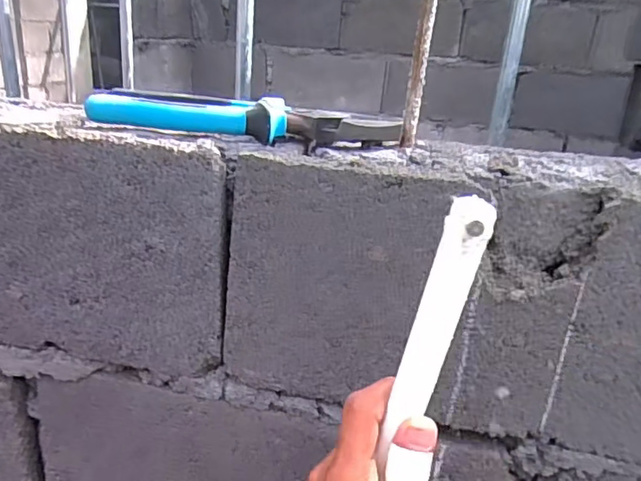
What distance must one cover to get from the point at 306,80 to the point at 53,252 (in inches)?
68.58

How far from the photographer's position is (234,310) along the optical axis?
1.355 feet

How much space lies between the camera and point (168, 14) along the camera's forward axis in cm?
185.2

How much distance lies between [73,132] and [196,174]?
10.0 centimetres

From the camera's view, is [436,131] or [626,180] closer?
[626,180]

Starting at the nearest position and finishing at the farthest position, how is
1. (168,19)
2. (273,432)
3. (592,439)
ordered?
(592,439) → (273,432) → (168,19)

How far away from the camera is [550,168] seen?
395 mm

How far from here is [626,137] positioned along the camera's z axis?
127.0 cm

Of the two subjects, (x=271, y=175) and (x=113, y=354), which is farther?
(x=113, y=354)

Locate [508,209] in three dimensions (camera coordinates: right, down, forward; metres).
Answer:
(0.126, -0.021, 0.373)

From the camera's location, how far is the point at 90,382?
46.3cm

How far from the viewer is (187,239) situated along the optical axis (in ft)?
1.306

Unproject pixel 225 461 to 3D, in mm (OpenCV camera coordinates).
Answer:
(-81, 189, 465)

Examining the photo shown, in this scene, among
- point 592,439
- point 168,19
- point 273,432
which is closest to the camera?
point 592,439

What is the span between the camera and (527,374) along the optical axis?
15.23 inches

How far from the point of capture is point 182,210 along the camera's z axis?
0.390 meters

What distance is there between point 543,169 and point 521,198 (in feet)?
0.126

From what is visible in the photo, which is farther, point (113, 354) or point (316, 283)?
point (113, 354)

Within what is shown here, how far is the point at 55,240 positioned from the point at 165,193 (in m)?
0.104

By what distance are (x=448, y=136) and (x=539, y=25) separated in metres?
0.438

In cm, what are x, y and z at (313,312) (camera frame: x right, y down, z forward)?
(-0.5, 5.3, 40.1)

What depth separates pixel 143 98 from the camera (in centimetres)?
40.6

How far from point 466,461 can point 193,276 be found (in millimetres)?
252
